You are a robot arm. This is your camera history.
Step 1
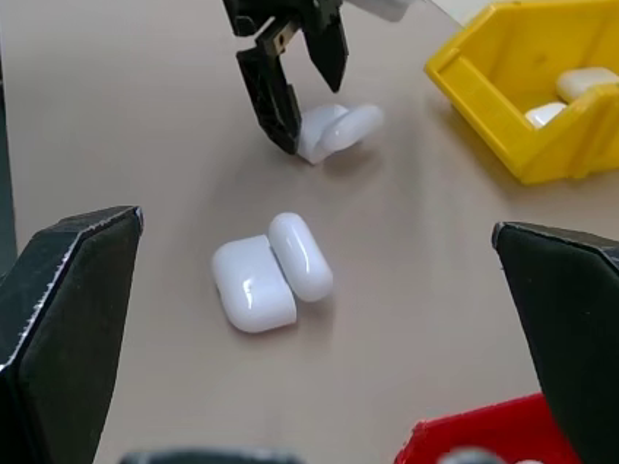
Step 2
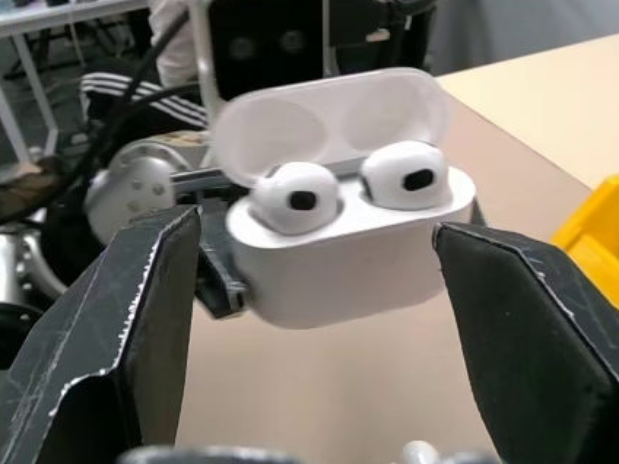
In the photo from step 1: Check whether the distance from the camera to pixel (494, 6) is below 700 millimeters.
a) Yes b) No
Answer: a
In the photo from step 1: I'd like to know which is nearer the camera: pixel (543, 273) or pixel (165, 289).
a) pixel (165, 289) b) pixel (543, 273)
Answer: b
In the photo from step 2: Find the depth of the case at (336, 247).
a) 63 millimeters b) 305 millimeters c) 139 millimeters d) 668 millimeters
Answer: c
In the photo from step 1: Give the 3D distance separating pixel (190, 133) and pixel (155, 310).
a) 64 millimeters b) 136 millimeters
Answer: b
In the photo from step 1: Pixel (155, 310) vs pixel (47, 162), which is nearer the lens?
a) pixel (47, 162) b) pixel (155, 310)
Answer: b
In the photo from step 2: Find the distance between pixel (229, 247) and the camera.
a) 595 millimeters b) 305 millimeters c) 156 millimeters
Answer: c
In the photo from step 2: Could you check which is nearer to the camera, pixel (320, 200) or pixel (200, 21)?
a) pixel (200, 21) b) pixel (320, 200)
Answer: b
